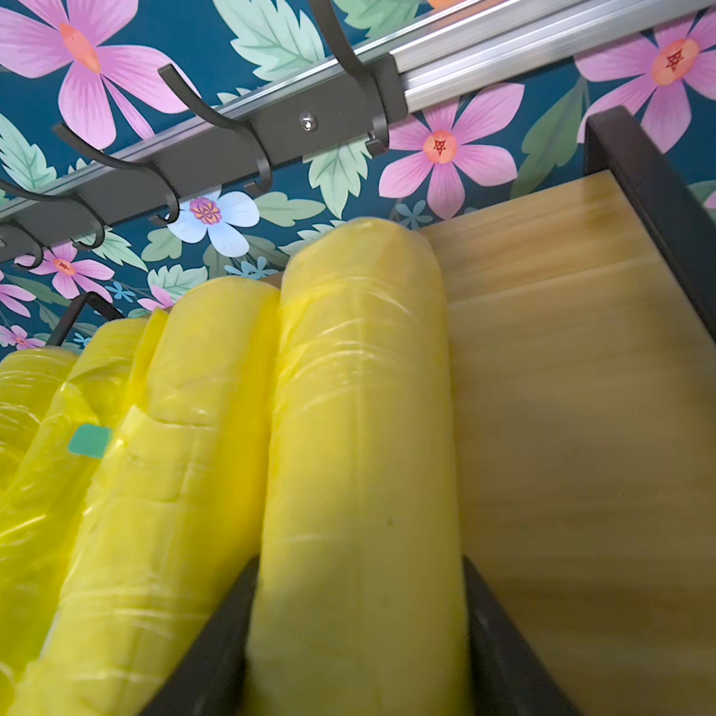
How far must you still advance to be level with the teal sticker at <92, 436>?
About 4.0 cm
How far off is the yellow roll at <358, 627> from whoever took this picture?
About 6.8 cm
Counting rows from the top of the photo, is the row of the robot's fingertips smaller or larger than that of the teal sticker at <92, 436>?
Larger
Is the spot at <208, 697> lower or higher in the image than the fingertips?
Lower
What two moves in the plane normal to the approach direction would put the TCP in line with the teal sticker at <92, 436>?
8.3 cm left and 0.7 cm up
